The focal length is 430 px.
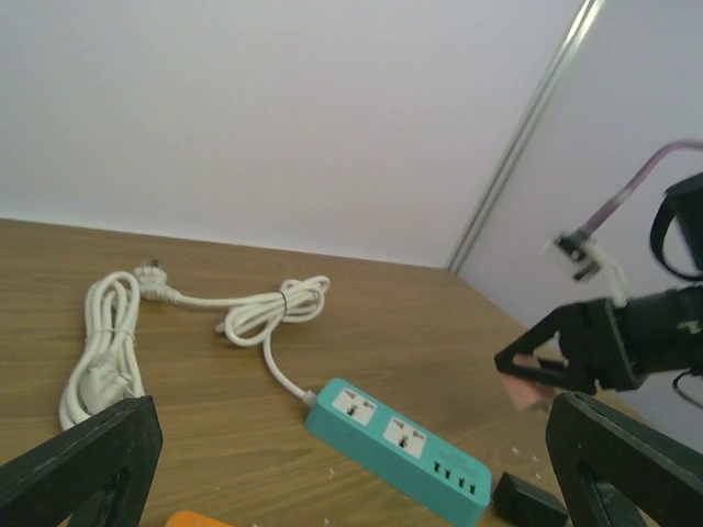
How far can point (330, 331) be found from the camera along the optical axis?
53.1cm

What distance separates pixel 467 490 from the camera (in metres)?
0.335

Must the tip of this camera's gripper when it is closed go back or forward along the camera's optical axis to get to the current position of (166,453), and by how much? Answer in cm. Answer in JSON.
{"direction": "forward", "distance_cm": 20.1}

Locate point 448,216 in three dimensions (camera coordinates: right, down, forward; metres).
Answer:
(0.213, -0.111, 0.930)

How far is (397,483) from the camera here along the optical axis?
34.6 centimetres

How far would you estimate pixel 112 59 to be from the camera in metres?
0.476

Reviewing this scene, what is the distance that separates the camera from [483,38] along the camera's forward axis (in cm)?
73.9

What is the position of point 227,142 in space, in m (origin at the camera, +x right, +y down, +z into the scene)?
(-0.168, -0.174, 0.593)

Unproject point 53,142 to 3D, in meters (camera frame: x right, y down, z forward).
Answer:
(-0.338, -0.144, 0.486)

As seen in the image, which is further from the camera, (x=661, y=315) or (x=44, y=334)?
(x=44, y=334)

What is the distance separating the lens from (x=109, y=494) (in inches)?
3.21

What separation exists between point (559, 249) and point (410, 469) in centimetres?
21.1

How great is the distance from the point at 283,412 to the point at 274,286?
233 millimetres

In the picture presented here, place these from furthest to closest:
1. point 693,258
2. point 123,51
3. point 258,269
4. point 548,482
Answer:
point 258,269, point 123,51, point 548,482, point 693,258

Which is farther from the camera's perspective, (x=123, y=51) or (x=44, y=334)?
(x=123, y=51)

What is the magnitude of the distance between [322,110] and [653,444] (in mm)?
641

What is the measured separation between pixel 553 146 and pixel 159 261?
0.759 metres

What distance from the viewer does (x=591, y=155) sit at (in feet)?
2.614

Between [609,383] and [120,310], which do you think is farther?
[120,310]

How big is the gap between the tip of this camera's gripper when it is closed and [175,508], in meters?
0.234

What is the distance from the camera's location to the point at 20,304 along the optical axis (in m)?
0.369

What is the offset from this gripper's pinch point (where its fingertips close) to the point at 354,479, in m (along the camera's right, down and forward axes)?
(0.003, 0.134, 0.246)

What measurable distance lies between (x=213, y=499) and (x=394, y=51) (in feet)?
2.083

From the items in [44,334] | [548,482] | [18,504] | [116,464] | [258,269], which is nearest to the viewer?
[18,504]

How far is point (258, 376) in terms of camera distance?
1.336ft

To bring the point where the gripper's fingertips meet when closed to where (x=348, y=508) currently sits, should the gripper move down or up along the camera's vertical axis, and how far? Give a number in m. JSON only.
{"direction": "down", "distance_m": 0.143}

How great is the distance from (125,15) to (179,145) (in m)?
0.152
